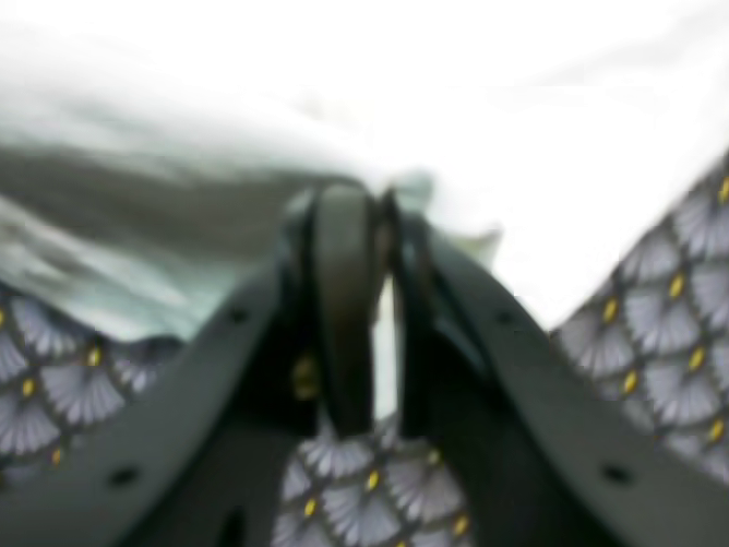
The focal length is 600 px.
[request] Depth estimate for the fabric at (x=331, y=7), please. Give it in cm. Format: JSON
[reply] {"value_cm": 19.7}
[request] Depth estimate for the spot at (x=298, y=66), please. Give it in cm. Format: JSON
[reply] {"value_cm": 19.7}
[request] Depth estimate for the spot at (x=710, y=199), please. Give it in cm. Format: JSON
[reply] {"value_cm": 22.5}
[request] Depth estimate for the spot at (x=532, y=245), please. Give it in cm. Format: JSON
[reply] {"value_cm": 21.0}
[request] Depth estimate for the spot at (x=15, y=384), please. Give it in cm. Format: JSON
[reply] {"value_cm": 22.6}
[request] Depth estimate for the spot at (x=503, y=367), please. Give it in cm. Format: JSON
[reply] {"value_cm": 7.1}
